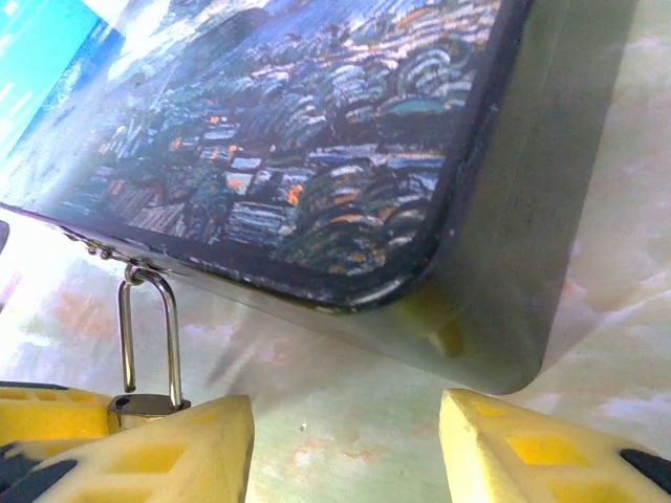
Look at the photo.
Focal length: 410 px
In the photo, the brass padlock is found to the left of the gripper.
